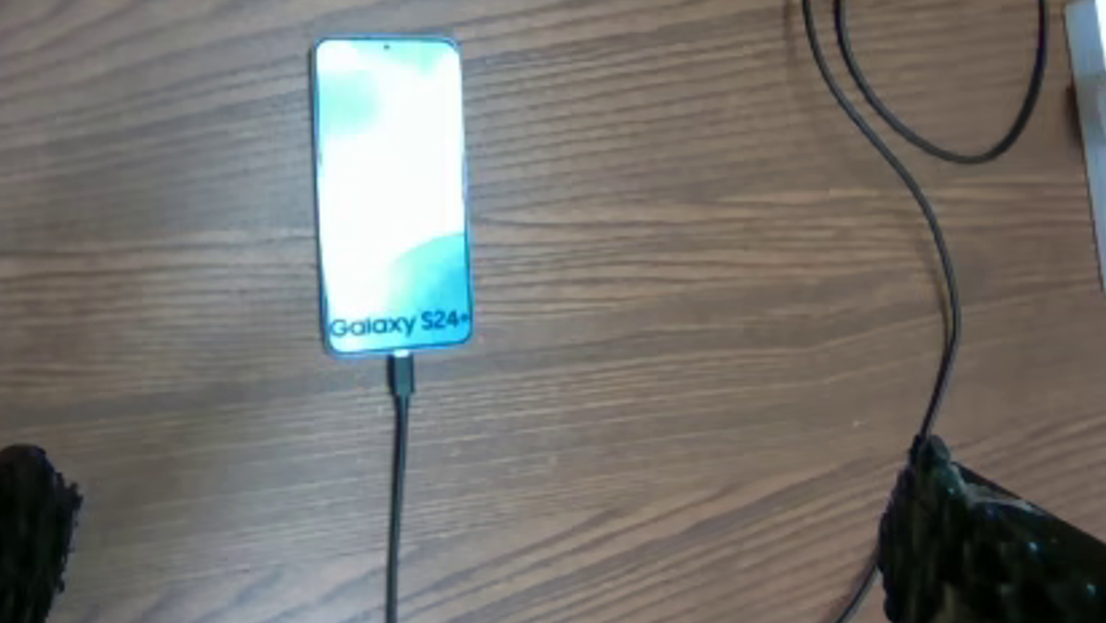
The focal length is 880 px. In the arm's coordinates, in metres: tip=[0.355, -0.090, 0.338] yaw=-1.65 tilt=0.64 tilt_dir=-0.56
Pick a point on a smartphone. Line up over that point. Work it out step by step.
Smartphone: at (387, 79)
Going straight down, the gripper lands at: (253, 326)
Offset right in the image ≈ 0.061 m
Offset up in the image ≈ 0.124 m
Image right, in the arm's axes = (cos(yaw), sin(yaw)) = (cos(-1.65), sin(-1.65)) = (-0.079, -0.997)
Image up, in the arm's axes = (-sin(yaw), cos(yaw)) = (0.997, -0.079)
Move = offset right · image right + offset up · image up = 0.061 · (-0.079, -0.997) + 0.124 · (0.997, -0.079) = (0.119, -0.071) m
Goal = tip + move = (0.355, -0.090) + (0.119, -0.071) = (0.474, -0.161) m
Distance to move = √(0.119² + (-0.071)²) = 0.139 m
Lined up to begin with (within 0.02 m)? 0.139 ≥ 0.02, so no
